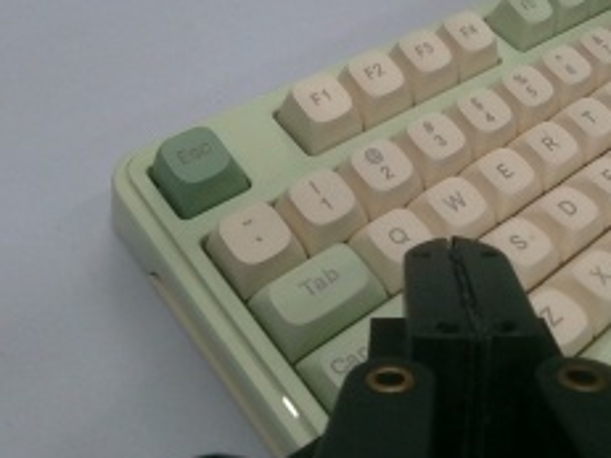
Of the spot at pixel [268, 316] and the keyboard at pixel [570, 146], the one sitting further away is the keyboard at pixel [570, 146].
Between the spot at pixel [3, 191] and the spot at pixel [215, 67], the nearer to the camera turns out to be the spot at pixel [3, 191].
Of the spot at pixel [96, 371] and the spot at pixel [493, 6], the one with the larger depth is the spot at pixel [493, 6].
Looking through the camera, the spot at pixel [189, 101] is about two hundred eighteen millimetres away.
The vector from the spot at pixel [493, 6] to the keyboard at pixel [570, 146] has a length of sixty-seven millimetres.
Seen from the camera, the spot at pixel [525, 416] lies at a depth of sixty-nine millimetres.
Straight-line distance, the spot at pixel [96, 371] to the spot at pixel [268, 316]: fifty-four millimetres.
